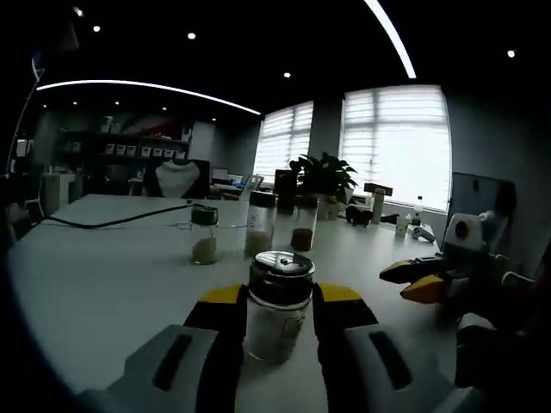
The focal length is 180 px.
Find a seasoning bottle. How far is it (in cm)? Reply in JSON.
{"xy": [261, 218], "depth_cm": 32.1}
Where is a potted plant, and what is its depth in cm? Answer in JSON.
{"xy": [324, 178], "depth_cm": 95.8}
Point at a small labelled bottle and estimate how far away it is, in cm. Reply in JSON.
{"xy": [417, 208], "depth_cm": 87.8}
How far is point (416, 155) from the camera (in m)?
1.77
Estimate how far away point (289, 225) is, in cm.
66.8
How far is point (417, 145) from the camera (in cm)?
173.4
